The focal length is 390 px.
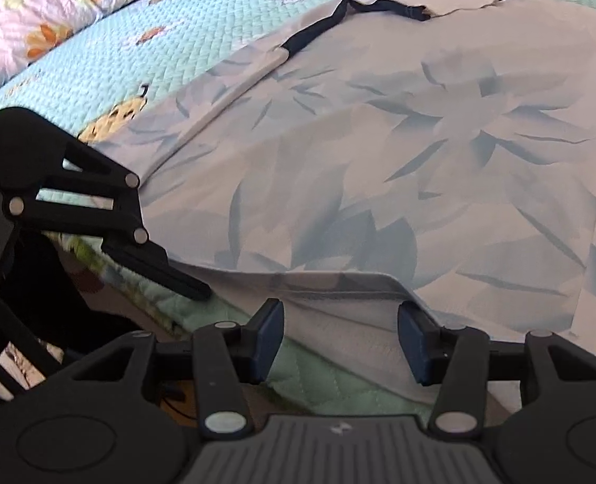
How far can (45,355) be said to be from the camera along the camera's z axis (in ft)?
0.430

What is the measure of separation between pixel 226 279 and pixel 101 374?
0.444 feet

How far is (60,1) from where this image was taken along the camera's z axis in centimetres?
84.2

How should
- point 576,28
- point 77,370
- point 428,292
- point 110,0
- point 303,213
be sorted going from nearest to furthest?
point 77,370 < point 428,292 < point 303,213 < point 576,28 < point 110,0

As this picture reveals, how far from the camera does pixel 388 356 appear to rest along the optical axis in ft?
0.537

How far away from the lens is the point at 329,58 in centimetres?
38.6

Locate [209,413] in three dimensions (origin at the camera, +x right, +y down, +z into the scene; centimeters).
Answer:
(-1.6, 3.1, 6.4)

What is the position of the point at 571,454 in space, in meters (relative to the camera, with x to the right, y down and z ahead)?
(0.037, 0.031, 0.039)

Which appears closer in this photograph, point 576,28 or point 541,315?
point 541,315

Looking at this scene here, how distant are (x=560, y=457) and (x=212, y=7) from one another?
2.867ft

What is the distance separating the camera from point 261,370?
103mm

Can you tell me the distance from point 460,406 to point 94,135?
1.445 feet

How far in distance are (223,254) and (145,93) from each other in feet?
1.044

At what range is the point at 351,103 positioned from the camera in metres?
0.308

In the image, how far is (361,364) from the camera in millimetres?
167

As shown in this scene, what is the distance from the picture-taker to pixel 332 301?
0.613ft

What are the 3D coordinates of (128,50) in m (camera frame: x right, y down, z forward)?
(-0.331, -0.351, 0.629)

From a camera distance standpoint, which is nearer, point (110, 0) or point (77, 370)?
point (77, 370)

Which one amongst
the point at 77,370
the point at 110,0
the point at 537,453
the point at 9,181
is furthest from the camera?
the point at 110,0

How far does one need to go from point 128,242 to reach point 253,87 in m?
0.251

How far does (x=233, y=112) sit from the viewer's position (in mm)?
339

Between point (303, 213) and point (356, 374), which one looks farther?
point (303, 213)

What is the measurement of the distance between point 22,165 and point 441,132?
262 millimetres
